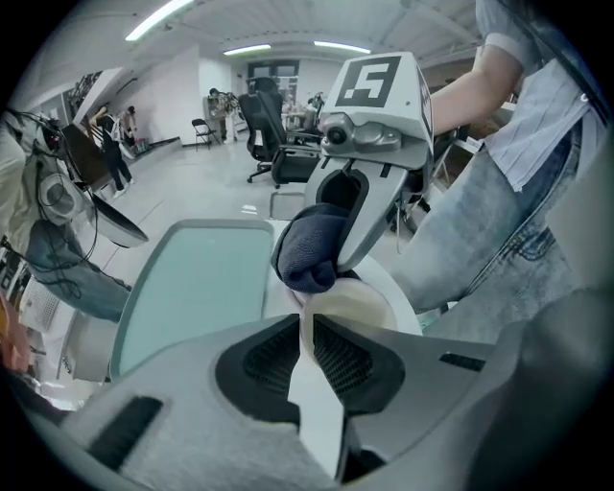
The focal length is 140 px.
Measured from the camera, is the dark blue cloth at (308,251) farther than the surface at (389,278)? Yes or no?
Answer: No
which one is more distant the surface at (382,160) or the surface at (385,307)
Answer: The surface at (385,307)
Of the surface at (264,189) and the surface at (320,282), which is a longer way from the camera?
Answer: The surface at (264,189)
